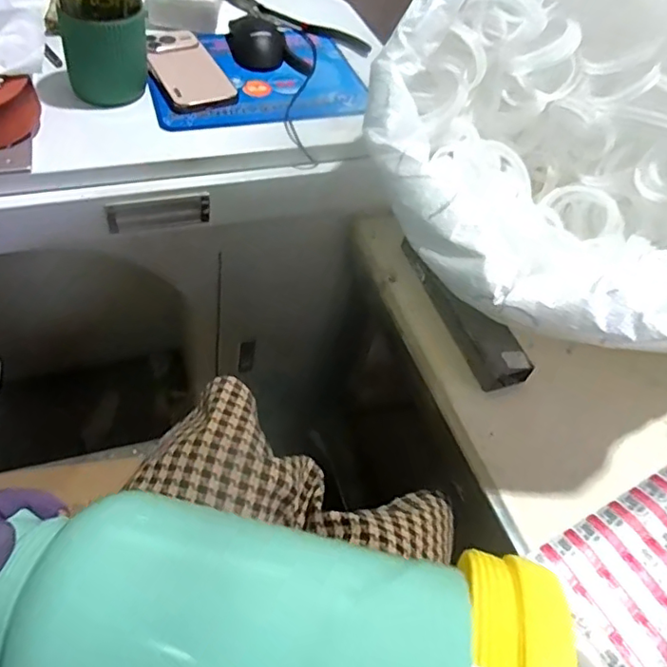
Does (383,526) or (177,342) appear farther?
(177,342)

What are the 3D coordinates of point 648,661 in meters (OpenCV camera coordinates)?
(0.225, 0.235, 0.469)

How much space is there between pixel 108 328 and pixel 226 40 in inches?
24.24

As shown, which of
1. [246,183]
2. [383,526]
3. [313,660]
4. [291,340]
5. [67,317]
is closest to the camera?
[313,660]

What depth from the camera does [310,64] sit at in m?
0.696

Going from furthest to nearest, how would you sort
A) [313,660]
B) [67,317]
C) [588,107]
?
[67,317], [588,107], [313,660]

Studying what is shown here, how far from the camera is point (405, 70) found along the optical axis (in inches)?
18.51

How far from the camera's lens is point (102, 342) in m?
1.092

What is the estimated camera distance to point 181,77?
605mm

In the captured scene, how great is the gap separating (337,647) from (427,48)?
442mm

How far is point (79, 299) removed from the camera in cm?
98.3

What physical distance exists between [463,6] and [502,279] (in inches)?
10.44

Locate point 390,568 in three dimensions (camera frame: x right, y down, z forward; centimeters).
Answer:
(2.5, 10.8, 28.3)

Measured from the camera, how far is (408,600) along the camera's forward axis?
26.4 centimetres

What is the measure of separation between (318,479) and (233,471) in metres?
0.099

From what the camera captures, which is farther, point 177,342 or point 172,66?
point 177,342

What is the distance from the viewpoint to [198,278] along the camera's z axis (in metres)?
0.713

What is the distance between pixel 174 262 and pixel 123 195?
5.90 inches

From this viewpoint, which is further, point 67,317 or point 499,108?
point 67,317

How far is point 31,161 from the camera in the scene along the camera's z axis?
0.510 metres

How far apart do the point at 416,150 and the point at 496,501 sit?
30.8 cm

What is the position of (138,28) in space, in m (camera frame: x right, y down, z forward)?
(-0.200, -0.314, 0.534)

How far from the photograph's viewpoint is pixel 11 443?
41.82 inches
